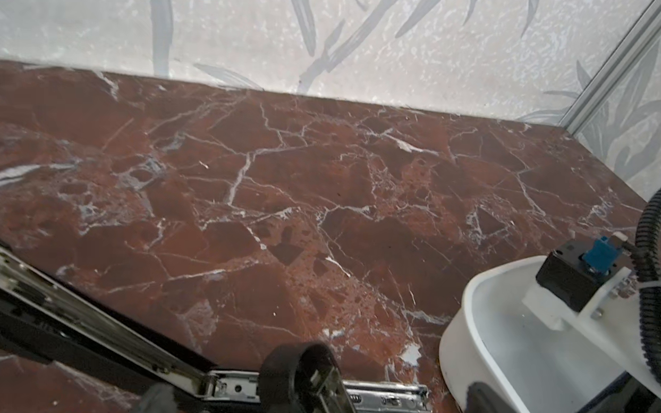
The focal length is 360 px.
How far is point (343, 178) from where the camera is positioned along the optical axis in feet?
1.37

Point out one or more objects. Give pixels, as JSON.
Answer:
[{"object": "white tray", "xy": [472, 314]}]

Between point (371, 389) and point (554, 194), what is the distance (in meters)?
0.45

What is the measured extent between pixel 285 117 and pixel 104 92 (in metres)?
0.21

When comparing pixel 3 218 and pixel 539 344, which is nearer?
pixel 3 218

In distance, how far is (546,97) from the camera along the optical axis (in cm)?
73.5

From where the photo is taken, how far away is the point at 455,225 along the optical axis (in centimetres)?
42.0

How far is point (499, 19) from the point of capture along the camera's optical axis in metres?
0.59

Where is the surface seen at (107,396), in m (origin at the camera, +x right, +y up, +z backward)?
(-0.133, -0.105, -0.210)

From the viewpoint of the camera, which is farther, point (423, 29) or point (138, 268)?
point (423, 29)

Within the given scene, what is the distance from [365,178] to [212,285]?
0.729 feet

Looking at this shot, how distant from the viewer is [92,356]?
15.6 cm

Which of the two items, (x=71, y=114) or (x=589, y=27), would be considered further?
(x=589, y=27)

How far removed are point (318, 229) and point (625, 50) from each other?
2.383 feet

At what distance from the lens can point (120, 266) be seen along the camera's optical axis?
0.871 ft

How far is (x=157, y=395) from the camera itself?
0.288 ft

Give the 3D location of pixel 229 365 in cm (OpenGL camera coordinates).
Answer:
(-6.9, -10.1, -24.2)

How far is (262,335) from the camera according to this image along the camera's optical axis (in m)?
0.26
